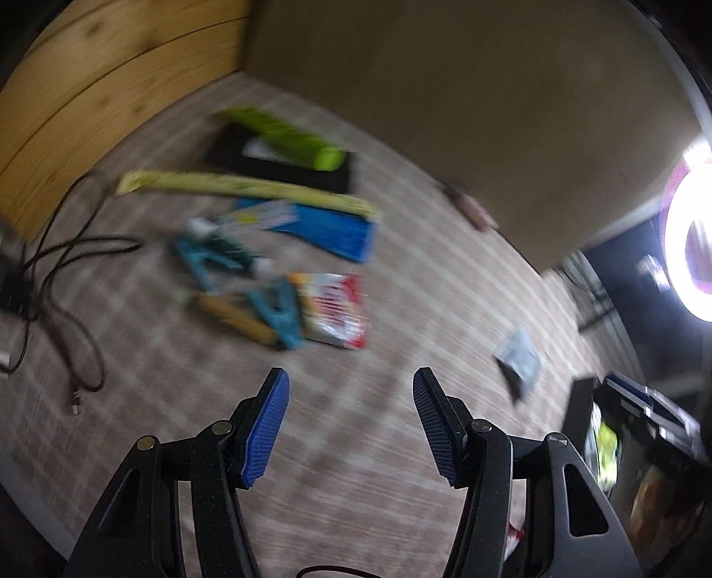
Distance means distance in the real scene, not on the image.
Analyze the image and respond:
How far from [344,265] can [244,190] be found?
4.57 inches

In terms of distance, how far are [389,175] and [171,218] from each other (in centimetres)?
24.5

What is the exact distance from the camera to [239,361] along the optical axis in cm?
19.5

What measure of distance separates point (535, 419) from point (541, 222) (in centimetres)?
27.6

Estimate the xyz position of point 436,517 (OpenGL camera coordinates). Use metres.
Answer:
(0.088, -0.229, -0.208)

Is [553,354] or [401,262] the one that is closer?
[401,262]

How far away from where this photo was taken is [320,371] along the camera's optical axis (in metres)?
0.216

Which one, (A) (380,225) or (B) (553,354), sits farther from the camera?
(B) (553,354)

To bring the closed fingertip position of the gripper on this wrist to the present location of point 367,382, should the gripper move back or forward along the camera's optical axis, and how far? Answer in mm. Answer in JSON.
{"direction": "forward", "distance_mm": 97}

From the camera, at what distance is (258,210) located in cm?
22.9

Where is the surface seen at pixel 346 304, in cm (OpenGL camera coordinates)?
(-0.5, -0.5, -23.9)

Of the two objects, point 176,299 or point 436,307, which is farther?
point 436,307

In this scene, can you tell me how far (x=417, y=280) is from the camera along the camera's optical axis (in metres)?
0.277

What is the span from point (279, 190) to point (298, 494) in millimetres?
262

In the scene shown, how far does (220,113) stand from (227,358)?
0.943 feet

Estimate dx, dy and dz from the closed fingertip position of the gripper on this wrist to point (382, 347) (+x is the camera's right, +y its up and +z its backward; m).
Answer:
(0.027, -0.008, -0.111)

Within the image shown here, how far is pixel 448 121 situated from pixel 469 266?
0.595 ft

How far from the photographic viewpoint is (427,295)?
0.906 ft

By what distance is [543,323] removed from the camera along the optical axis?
0.347 meters

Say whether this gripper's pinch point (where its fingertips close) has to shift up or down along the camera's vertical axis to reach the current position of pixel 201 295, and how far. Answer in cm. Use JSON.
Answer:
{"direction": "up", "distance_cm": 3.7}

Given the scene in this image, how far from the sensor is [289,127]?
261 mm

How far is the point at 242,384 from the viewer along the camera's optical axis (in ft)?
0.626

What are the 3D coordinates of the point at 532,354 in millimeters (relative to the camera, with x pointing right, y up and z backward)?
(254, -78, -319)

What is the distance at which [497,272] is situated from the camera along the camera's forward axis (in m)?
0.332

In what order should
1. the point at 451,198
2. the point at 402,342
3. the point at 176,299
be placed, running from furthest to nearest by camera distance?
the point at 451,198 → the point at 402,342 → the point at 176,299

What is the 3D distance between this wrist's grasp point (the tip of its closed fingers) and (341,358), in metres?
0.097

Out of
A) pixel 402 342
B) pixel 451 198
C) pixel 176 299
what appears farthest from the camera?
pixel 451 198
